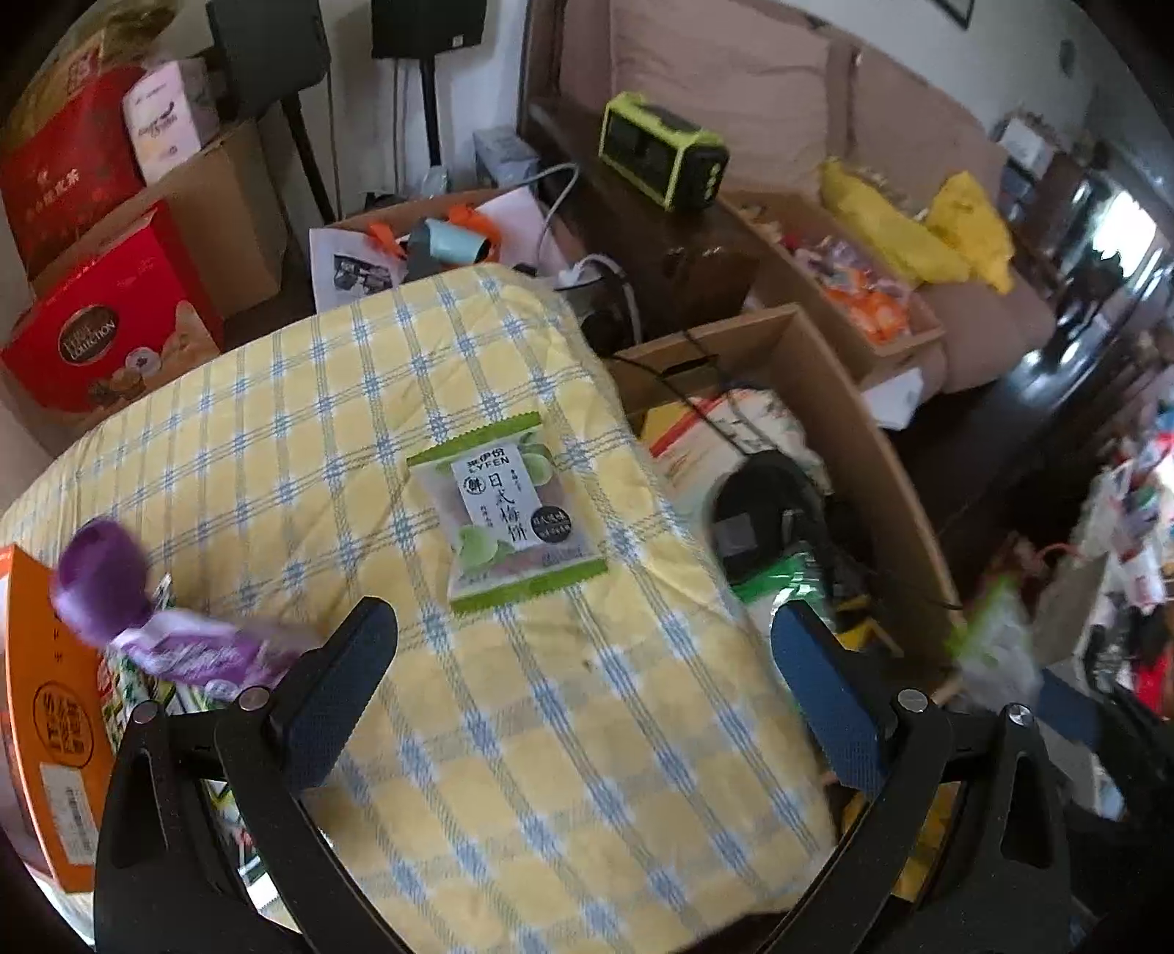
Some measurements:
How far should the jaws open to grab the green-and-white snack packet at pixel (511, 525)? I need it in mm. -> It measures about 54 mm.
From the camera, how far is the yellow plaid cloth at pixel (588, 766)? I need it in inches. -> 5.8 in from the camera.
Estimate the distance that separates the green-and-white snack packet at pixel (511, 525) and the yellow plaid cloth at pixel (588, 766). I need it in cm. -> roughly 10.1 cm
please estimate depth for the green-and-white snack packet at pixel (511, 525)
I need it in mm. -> Looks like 179 mm.
